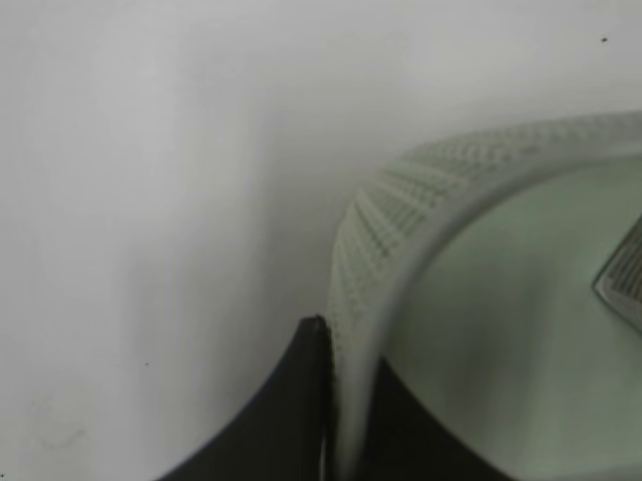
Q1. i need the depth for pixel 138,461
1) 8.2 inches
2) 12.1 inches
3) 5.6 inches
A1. 1) 8.2 inches

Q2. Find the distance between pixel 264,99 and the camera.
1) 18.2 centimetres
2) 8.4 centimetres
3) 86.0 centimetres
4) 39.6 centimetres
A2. 1) 18.2 centimetres

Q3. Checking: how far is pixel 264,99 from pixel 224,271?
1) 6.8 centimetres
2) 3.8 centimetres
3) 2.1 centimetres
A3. 1) 6.8 centimetres

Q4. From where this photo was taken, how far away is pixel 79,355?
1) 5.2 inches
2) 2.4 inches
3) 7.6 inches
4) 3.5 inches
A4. 3) 7.6 inches

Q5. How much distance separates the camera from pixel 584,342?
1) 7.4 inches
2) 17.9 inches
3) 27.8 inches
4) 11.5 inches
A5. 1) 7.4 inches

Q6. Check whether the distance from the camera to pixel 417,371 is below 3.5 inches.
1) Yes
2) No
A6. 2) No

